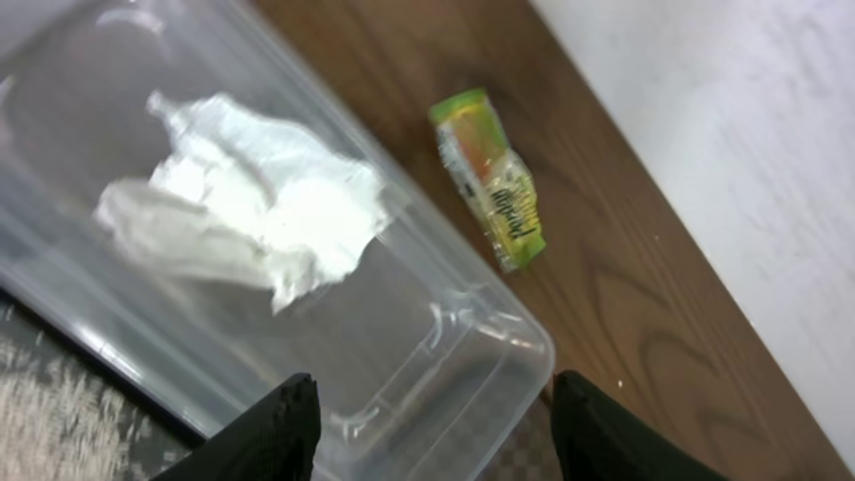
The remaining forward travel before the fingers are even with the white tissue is 14.3 centimeters.
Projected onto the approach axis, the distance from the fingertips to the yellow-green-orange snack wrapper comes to 23.7 centimeters.
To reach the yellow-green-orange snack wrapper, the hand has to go right.
